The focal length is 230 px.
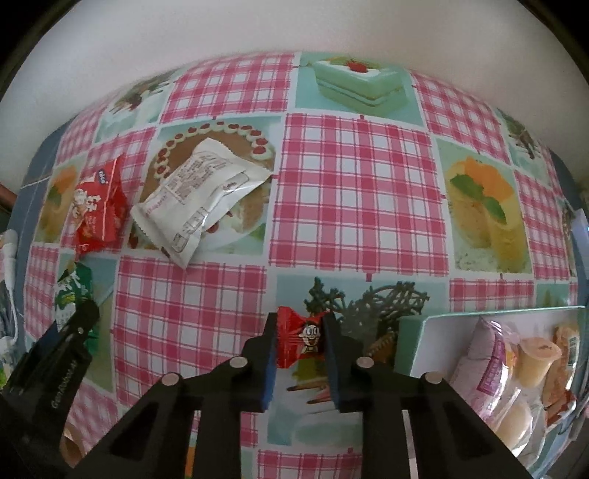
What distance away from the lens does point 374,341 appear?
0.407 ft

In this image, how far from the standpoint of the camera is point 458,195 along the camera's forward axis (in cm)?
14.2

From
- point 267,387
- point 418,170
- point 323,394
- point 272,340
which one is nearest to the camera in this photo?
point 267,387

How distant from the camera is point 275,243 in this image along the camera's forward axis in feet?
0.449

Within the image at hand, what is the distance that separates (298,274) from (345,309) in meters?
0.035

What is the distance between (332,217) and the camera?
140 mm

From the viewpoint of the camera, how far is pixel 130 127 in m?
0.155

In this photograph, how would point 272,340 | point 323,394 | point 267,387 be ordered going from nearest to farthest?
point 267,387, point 272,340, point 323,394

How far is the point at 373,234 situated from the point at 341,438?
13.5 cm

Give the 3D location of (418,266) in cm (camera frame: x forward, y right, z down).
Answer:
(13.3, 7.8, 0.4)

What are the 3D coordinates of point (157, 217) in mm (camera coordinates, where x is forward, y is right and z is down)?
(122, -89, -27)

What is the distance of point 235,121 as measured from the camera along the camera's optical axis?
0.502 feet

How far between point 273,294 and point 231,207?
0.062 meters

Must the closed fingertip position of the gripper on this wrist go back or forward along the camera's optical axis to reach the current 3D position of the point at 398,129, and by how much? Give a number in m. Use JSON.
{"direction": "forward", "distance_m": 0.021}

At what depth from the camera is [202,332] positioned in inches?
4.98

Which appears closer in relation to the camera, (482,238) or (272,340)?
(272,340)

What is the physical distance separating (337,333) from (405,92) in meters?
0.216

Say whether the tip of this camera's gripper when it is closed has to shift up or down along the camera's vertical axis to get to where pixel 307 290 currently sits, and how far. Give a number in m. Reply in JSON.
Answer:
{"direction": "up", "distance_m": 0.018}

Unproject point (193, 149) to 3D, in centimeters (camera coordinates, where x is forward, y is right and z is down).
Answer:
(15.1, -8.3, -8.7)

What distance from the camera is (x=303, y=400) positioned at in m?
0.117

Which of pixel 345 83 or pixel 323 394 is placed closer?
pixel 323 394

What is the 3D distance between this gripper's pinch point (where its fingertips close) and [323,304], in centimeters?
1.7

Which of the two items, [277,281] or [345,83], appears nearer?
[277,281]

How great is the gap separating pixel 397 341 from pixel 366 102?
0.185 metres

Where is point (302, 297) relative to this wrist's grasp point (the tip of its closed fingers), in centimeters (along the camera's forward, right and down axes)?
(0.1, 0.1, -1.4)

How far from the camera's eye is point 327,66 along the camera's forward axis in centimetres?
15.5

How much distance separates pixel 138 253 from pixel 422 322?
18.7cm
